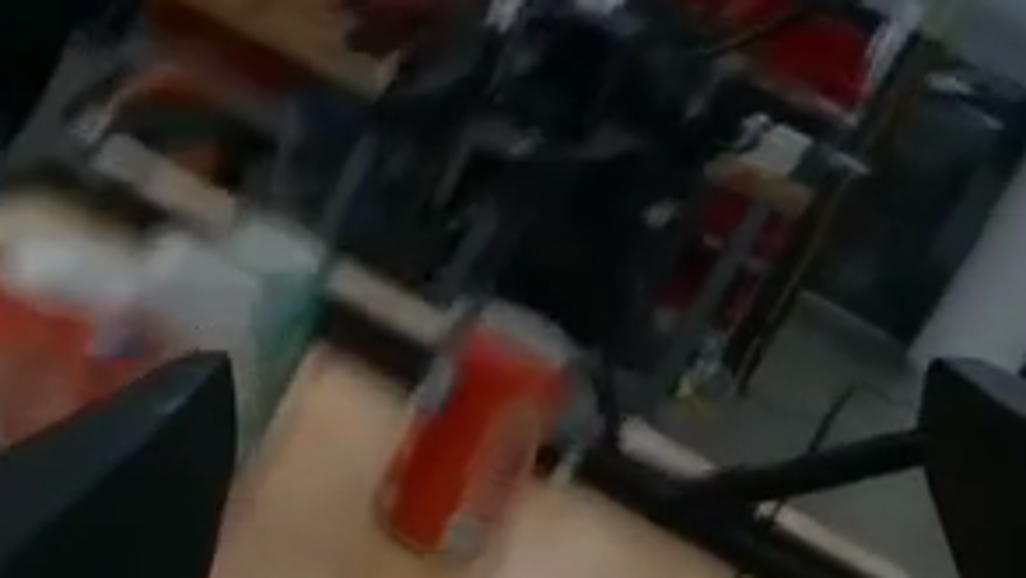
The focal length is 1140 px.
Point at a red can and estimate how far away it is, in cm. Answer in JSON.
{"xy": [498, 383], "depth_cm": 55.8}
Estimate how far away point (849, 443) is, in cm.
75.4
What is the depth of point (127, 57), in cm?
316.1
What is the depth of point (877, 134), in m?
4.87
